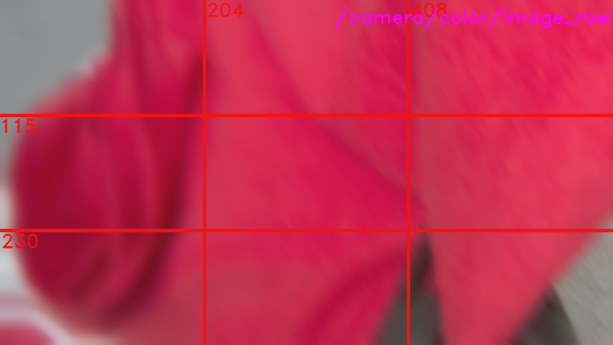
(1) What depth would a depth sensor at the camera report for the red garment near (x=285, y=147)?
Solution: Approximately 149 mm.
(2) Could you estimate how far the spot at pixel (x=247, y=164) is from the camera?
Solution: Approximately 153 mm.
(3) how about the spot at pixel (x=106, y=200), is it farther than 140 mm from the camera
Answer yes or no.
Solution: Yes.
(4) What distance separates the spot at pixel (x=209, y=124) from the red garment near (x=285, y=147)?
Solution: Approximately 26 mm.
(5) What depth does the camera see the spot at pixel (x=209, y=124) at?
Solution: Approximately 162 mm.
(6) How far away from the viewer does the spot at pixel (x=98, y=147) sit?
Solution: Approximately 186 mm.
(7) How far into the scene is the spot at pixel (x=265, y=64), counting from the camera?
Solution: Approximately 150 mm.
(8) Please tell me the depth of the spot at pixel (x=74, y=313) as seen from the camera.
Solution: Approximately 188 mm.
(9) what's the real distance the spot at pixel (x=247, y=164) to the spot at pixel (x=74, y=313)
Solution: Approximately 80 mm.
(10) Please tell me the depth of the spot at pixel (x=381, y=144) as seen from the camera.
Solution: Approximately 126 mm.
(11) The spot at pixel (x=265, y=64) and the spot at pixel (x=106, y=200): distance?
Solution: Approximately 71 mm.
